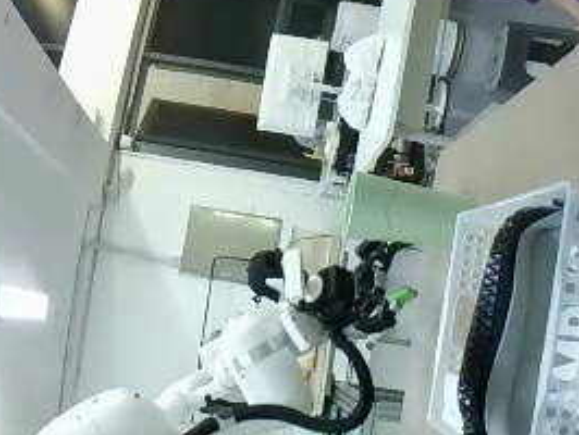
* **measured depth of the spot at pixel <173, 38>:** 4.90 meters
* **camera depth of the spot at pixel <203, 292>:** 4.92 meters
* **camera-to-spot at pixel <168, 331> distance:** 4.92 meters
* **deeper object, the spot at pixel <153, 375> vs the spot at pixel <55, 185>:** the spot at pixel <153, 375>
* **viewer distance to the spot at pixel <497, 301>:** 0.53 meters
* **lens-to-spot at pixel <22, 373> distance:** 3.91 meters
